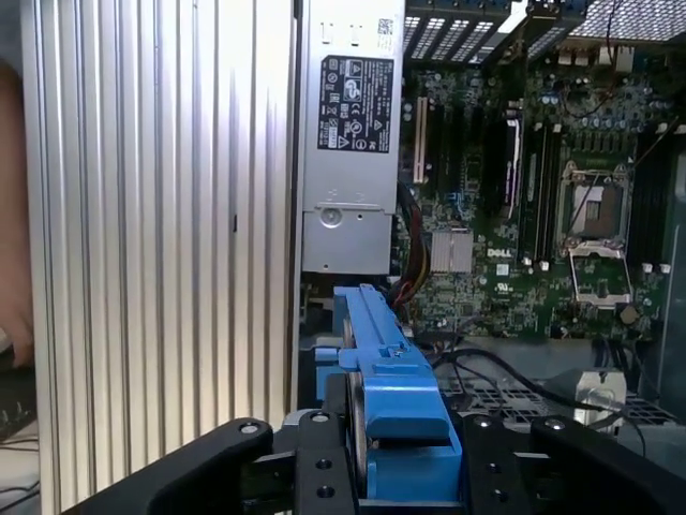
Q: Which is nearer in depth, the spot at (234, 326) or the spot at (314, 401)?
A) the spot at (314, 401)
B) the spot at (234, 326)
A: A
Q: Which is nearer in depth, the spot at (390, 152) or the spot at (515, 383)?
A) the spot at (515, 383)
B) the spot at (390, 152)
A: B
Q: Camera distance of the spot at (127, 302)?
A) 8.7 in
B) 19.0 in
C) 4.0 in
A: B
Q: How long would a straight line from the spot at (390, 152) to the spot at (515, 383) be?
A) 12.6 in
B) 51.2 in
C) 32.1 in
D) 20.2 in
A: A
